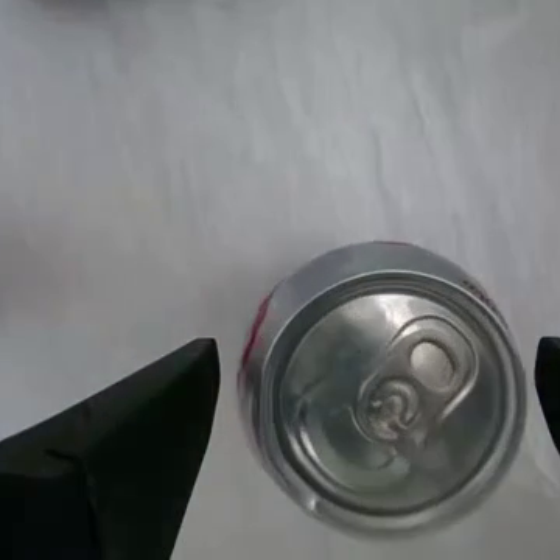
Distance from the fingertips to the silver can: 0.2 inches.
